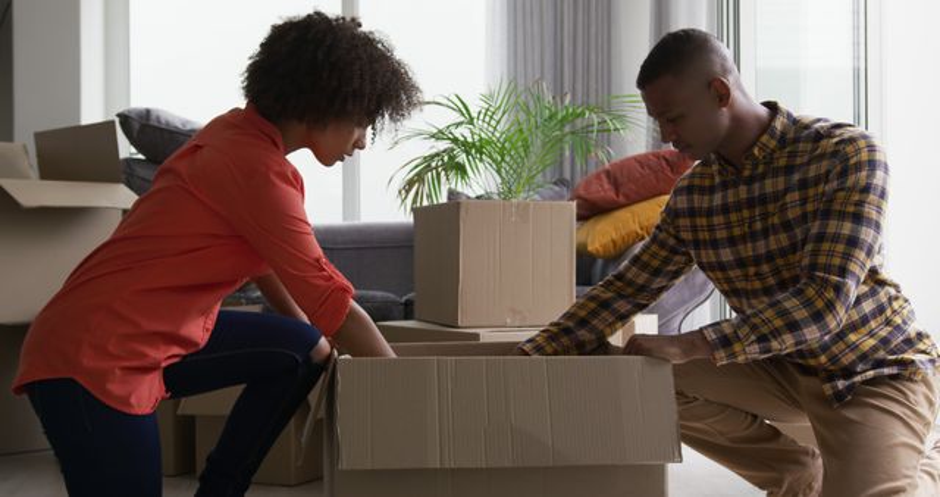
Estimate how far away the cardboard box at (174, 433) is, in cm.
273.8
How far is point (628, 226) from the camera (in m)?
3.348
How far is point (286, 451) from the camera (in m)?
2.621
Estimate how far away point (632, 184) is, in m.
3.445
